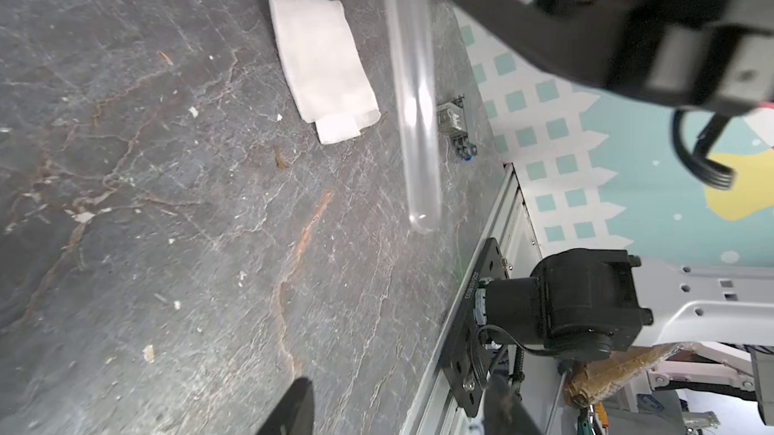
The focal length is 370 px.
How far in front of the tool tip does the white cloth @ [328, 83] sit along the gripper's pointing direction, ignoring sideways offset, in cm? 19.3
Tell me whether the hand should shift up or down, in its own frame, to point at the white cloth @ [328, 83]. up
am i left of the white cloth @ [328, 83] no
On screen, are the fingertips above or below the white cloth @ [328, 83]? below
